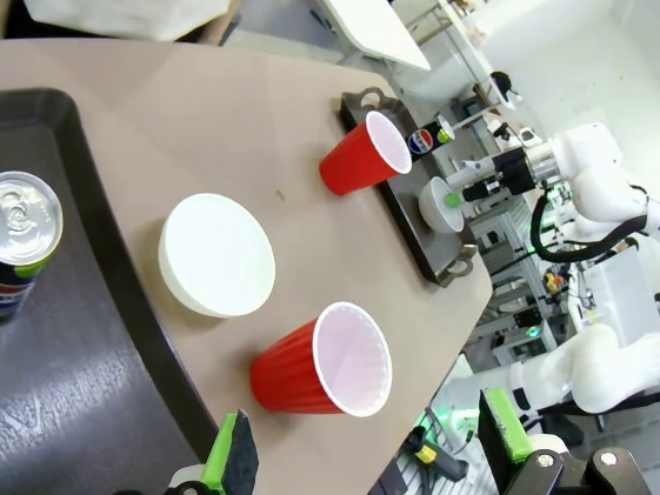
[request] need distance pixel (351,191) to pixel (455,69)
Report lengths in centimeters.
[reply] 345.7 cm
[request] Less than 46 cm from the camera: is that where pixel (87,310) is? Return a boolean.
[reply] true
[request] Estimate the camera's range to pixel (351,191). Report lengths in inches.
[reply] 23.8 in
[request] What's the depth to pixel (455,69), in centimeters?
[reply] 350.7 cm
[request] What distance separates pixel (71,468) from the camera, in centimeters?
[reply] 23.0 cm
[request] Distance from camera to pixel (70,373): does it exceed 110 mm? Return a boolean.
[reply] true
